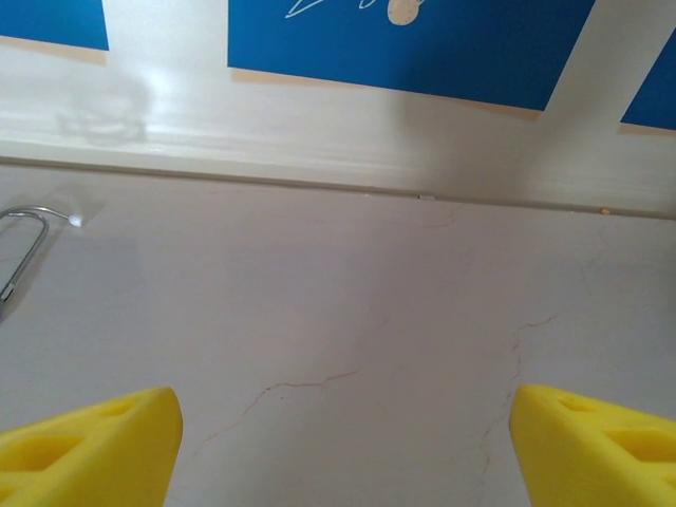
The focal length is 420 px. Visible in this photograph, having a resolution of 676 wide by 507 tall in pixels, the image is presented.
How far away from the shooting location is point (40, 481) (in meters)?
0.060

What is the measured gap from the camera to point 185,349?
12.16 inches

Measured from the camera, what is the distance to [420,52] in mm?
491

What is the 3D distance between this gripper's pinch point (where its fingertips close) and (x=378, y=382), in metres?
0.232

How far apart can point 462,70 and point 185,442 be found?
494 millimetres

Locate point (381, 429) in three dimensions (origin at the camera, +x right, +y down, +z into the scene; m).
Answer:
(0.030, 0.121, 0.284)

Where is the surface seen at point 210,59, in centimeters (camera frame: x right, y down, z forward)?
(-14.4, -21.8, 46.5)

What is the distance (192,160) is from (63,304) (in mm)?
264

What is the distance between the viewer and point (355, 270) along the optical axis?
0.420 m

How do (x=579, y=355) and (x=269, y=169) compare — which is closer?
(x=579, y=355)

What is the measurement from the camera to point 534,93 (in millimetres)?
541

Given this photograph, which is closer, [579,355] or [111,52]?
[579,355]

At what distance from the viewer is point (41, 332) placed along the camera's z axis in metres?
0.299

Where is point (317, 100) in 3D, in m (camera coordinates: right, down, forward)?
(-0.026, -0.187, 0.509)

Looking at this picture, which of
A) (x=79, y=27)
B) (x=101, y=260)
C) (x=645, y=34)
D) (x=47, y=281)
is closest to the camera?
(x=47, y=281)

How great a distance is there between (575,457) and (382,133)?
20.24 inches

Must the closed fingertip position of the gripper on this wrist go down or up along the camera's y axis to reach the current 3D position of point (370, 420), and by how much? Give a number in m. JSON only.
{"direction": "down", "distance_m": 0.082}

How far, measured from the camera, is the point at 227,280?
1.237 ft

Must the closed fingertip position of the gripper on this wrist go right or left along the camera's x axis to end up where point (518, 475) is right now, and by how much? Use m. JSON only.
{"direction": "right", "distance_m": 0.118}

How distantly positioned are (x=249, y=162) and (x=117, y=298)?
0.875 feet

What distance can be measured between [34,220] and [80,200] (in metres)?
0.051

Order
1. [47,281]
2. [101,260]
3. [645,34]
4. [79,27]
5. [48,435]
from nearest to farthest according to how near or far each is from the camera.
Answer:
1. [48,435]
2. [47,281]
3. [101,260]
4. [79,27]
5. [645,34]

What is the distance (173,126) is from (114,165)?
0.094 metres

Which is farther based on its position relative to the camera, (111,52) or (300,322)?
(111,52)

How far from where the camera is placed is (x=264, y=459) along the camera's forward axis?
10.02 inches

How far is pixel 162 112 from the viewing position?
0.491m

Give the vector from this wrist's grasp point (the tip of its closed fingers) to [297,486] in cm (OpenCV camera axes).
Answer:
(-2.6, 10.4, 15.2)
